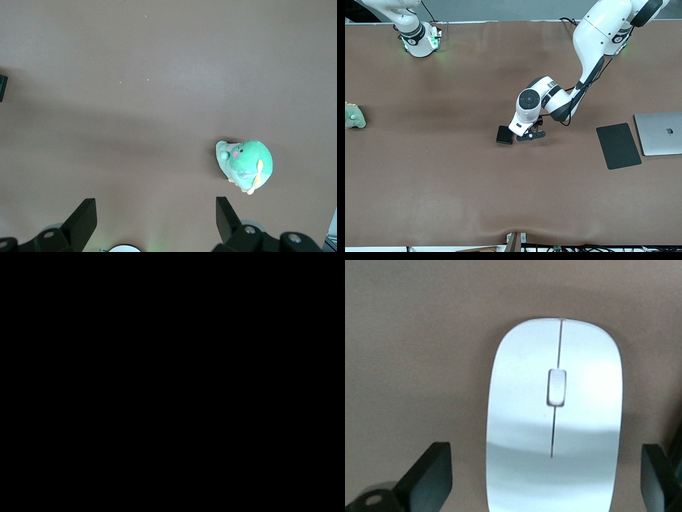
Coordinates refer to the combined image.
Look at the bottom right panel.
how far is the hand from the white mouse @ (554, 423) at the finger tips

3.1 centimeters

